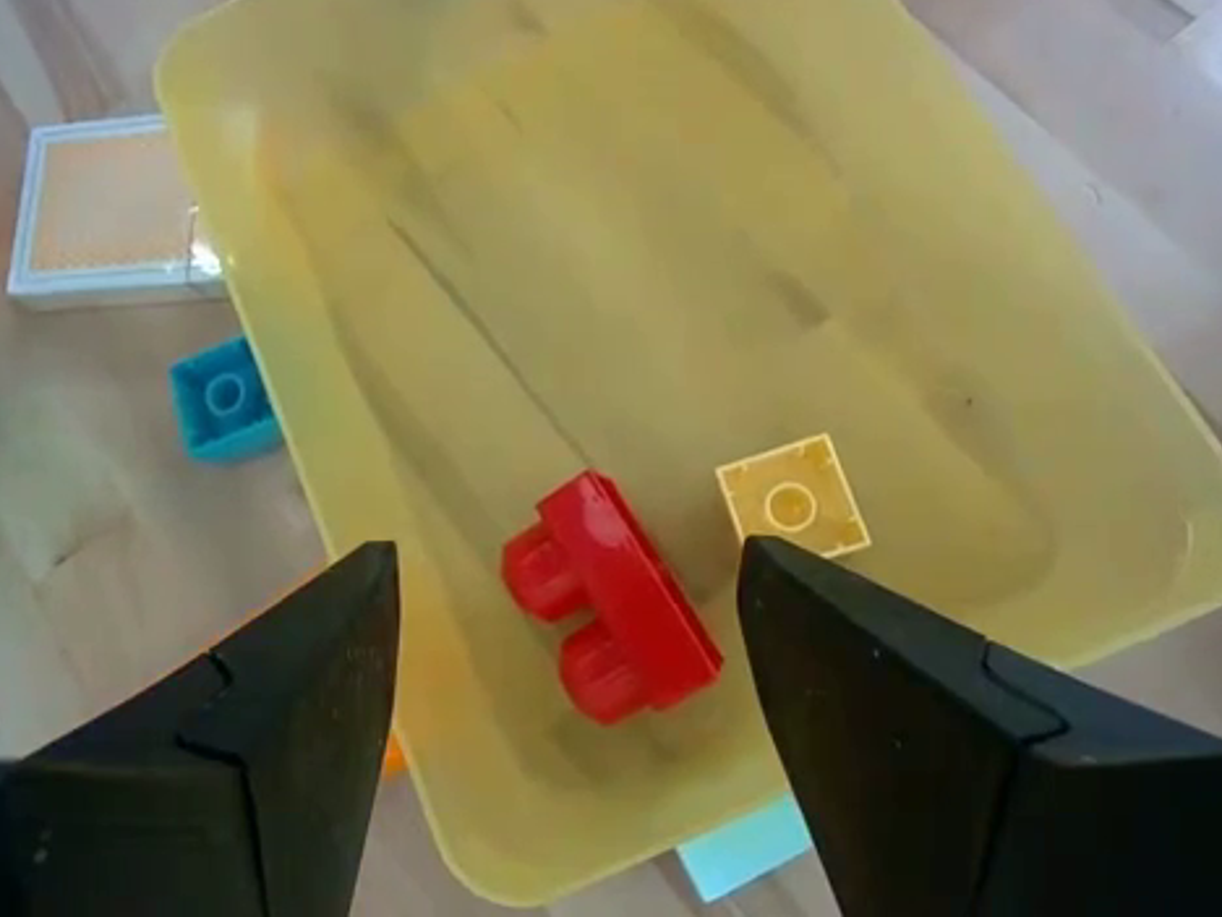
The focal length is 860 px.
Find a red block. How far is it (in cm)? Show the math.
Pixel: (643, 657)
Edges: (541, 504), (663, 705)
Apparent size = √((663 − 541)² + (705 − 504)²) = 235 px
Physical size ≈ 6.1 cm
Distance from the camera = focal length × physical size / apparent size = 860 × 6.1 / 235 = 22.3 cm
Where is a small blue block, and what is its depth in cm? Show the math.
Pixel: (225, 411)
Edges: (201, 354), (241, 459)
Apparent size = √((241 − 201)² + (459 − 354)²) = 112 px
Physical size ≈ 3.6 cm
Distance from the camera = focal length × physical size / apparent size = 860 × 3.6 / 112 = 27.6 cm
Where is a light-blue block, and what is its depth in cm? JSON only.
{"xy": [763, 839], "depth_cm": 20.6}
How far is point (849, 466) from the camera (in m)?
0.251
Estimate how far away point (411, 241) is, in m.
0.293
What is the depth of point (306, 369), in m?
0.266
